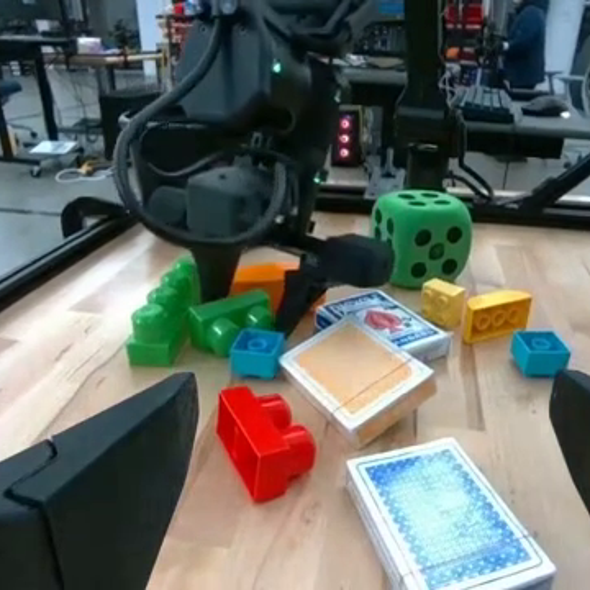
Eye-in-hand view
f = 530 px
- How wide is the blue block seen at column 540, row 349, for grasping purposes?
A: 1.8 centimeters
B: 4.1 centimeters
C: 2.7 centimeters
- B
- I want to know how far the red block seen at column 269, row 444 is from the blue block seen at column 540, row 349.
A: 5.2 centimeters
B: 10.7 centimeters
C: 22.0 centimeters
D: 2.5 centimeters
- C
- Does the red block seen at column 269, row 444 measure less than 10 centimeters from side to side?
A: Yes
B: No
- A
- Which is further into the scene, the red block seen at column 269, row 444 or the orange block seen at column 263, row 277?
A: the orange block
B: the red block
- A
